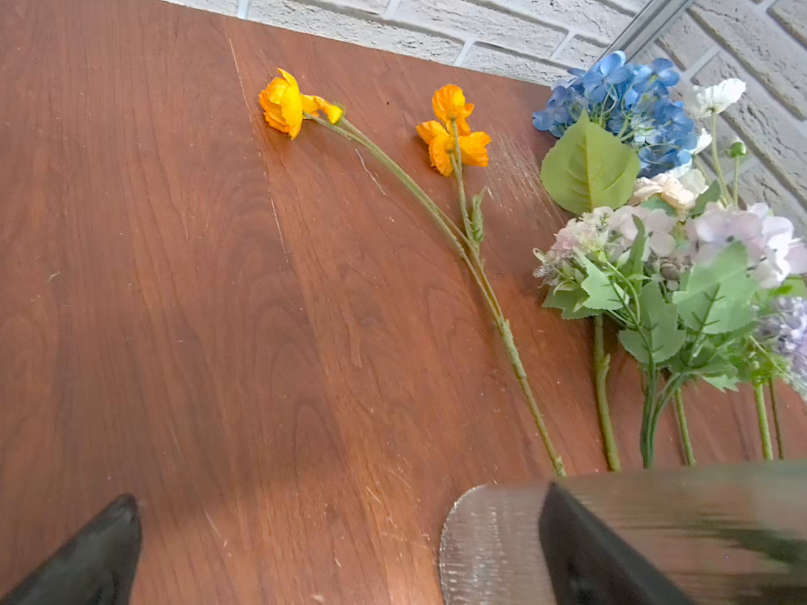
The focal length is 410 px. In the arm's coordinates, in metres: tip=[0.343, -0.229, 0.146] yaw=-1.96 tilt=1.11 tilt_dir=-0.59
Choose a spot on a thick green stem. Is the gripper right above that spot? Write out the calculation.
Thick green stem: at (600, 362)
Going straight down, the gripper lands at: (242, 543)
Offset right in the image ≈ 0.290 m
Offset up in the image ≈ 0.130 m
Image right, in the arm's axes = (cos(yaw), sin(yaw)) = (cos(-1.96), sin(-1.96)) = (-0.379, -0.925)
Image up, in the arm's axes = (-sin(yaw), cos(yaw)) = (0.925, -0.379)
Move = offset right × image right + offset up × image up = 0.290 × (-0.379, -0.925) + 0.130 × (0.925, -0.379) = (0.010, -0.318) m
Target = tip + move = (0.343, -0.229) + (0.010, -0.318) = (0.353, -0.547) m
Distance to move = √(0.010² + (-0.318)²) = 0.318 m
Lined up (within 0.02 m)? 0.318 ≥ 0.02, so no
